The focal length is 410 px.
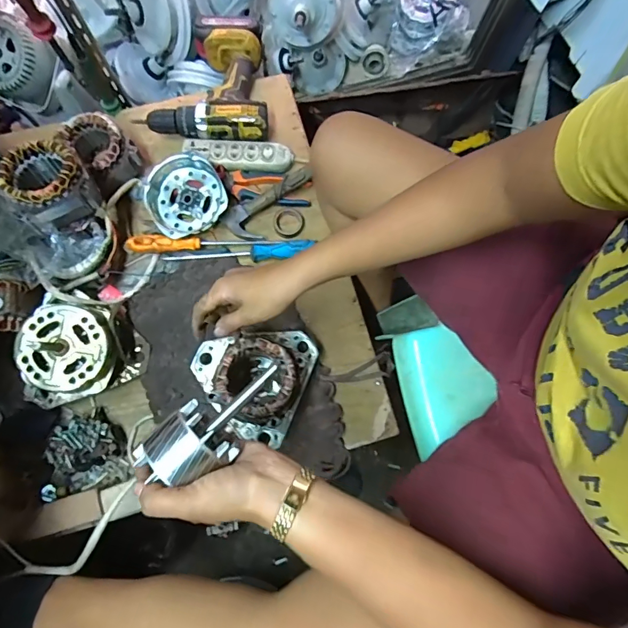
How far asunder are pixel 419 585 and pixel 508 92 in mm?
1092

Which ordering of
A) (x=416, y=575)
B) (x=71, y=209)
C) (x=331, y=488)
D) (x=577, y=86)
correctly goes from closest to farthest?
(x=416, y=575) → (x=331, y=488) → (x=71, y=209) → (x=577, y=86)

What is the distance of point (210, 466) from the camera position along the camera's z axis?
333 millimetres

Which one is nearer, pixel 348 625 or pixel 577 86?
pixel 348 625

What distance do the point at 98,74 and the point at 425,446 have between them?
782 mm

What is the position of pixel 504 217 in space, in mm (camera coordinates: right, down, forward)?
(183, -92, 404)

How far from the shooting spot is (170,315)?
619mm

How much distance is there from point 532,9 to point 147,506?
1.068 metres

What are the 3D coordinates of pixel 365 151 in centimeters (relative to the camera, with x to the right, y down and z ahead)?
(6.5, -20.4, 52.4)

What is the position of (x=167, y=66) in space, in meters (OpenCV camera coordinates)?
(-0.283, -0.477, 0.798)

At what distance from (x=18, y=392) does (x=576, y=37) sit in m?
1.168

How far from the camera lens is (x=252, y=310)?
0.436m

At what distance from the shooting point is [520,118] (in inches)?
37.54

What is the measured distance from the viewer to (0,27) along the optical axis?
654 millimetres

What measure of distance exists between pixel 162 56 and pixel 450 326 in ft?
2.374

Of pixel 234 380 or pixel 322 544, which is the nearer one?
pixel 322 544

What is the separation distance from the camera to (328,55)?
91.7 centimetres

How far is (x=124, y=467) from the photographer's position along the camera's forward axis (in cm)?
59.5

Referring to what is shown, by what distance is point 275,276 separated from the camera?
435 millimetres

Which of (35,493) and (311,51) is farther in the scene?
(311,51)

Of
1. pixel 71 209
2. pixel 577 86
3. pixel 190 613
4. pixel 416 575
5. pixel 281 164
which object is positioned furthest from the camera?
pixel 577 86

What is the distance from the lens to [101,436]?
56.8cm

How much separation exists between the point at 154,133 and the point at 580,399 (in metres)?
0.706
